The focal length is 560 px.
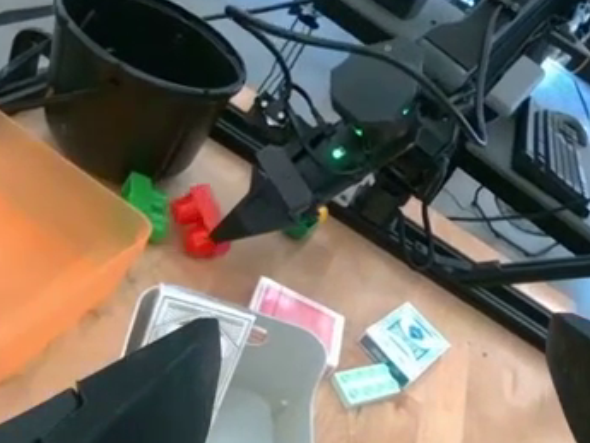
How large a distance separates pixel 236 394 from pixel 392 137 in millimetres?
237

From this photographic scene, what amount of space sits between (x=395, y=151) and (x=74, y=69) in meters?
0.279

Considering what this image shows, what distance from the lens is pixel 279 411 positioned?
42.6 centimetres

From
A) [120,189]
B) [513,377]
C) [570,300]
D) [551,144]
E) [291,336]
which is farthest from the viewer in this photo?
[551,144]

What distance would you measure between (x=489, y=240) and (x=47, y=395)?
2.224 feet

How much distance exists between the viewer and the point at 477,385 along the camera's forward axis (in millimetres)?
574

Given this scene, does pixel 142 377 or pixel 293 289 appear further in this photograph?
pixel 293 289

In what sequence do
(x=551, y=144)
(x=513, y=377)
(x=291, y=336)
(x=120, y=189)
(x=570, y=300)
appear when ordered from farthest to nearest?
(x=551, y=144)
(x=570, y=300)
(x=513, y=377)
(x=120, y=189)
(x=291, y=336)

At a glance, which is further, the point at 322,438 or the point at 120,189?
the point at 120,189

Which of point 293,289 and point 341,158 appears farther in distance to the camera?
point 293,289

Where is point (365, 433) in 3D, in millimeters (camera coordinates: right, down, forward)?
(59, 179, 460)

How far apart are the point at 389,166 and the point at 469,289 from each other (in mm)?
185

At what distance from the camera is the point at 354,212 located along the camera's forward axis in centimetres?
68.9

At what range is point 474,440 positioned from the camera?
0.512 meters

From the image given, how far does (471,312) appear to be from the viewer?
0.675 meters

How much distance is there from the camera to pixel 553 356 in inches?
4.00

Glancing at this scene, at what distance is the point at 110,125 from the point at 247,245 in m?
0.174

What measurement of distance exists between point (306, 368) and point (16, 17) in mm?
2459

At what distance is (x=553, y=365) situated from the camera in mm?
102

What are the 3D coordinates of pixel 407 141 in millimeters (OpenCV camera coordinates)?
(95, -67, 464)

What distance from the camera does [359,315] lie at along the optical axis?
0.573 meters

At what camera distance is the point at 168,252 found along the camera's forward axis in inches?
20.42

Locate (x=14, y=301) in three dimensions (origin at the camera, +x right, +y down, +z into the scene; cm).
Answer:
(-20.1, 5.8, 41.0)
